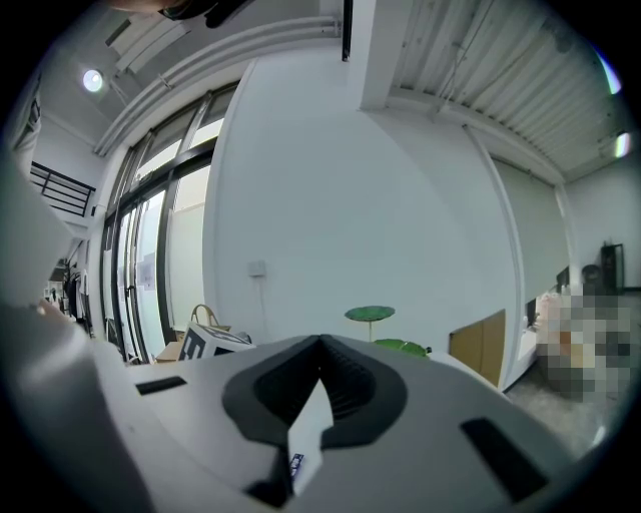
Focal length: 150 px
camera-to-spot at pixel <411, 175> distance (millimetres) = 815
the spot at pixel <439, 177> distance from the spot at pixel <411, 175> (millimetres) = 236
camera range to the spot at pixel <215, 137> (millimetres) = 1180
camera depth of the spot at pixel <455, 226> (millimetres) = 771
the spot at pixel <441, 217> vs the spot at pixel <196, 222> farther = spot at pixel <196, 222>
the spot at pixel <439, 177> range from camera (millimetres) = 811
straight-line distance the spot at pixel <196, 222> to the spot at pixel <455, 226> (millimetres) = 2107
